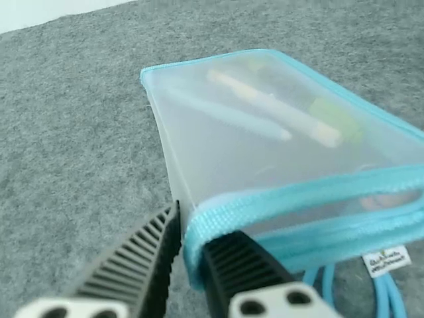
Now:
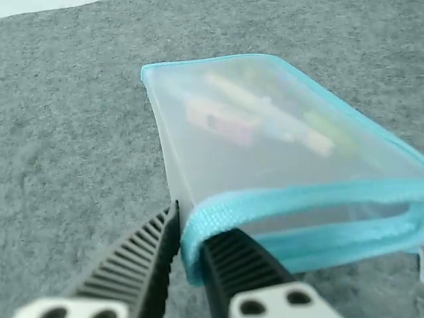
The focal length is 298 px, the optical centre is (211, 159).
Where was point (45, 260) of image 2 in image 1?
[23, 283]
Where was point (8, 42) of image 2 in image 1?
out of view
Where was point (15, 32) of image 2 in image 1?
out of view
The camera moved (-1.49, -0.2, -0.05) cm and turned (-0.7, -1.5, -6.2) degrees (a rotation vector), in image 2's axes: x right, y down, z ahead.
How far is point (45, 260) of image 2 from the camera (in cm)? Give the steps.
Same point in image 1: (23, 283)
Lens distortion: small
Without the rotation = (23, 283) rotated by (0.7, 1.5, 6.2) degrees = (23, 257)
Parallax in x = 23 − 45 = -22 px
Pixels from centre = 23 − 211 = -188 px
Depth = (focal length × move right − pixels from centre × move ahead) ÷ parallax = (298 × (-1.49) − (-188) × (-0.05)) ÷ (-22) = (-444.02 − 9.4) ÷ (-22) = -453.42 ÷ (-22) = 20.6 cm
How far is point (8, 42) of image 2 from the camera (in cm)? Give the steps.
Same point in image 1: out of view, so can't triangulate
Estimated depth ≈ 34.6 cm
